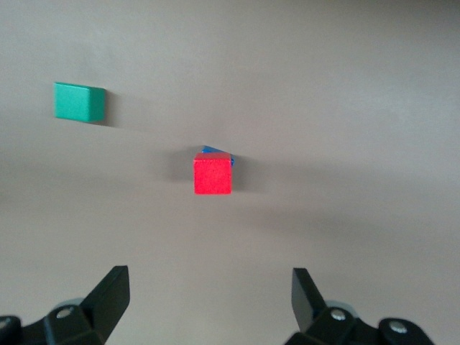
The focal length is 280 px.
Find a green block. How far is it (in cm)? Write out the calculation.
Pixel: (77, 102)
Edges: (76, 120), (81, 85)
Apparent span = √((81 − 76)² + (120 − 85)²) = 35 px
Real span ≈ 4.9 cm
Depth = focal length × real span ÷ apparent span = 280 × 4.9 ÷ 35 = 39.2 cm
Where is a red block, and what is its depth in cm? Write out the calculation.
Pixel: (211, 167)
Edges: (194, 173), (231, 173)
Apparent span = 231 − 194 = 37 px
Real span ≈ 4.9 cm
Depth = focal length × real span ÷ apparent span = 280 × 4.9 ÷ 37 = 37.1 cm
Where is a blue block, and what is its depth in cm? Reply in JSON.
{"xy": [206, 149], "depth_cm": 44.5}
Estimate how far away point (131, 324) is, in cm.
53.3
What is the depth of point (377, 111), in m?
0.446
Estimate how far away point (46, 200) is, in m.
0.470
